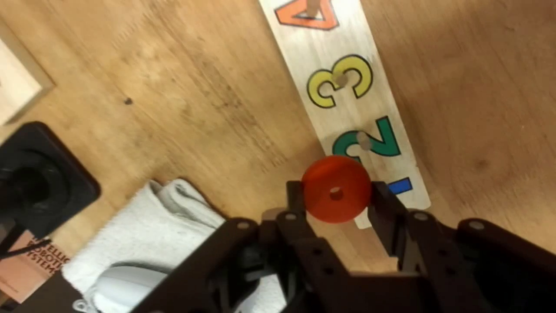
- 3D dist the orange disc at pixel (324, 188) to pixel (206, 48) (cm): 12.5
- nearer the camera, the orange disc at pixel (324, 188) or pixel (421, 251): pixel (421, 251)
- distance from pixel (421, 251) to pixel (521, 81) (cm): 16.7
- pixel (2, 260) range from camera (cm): 29.5
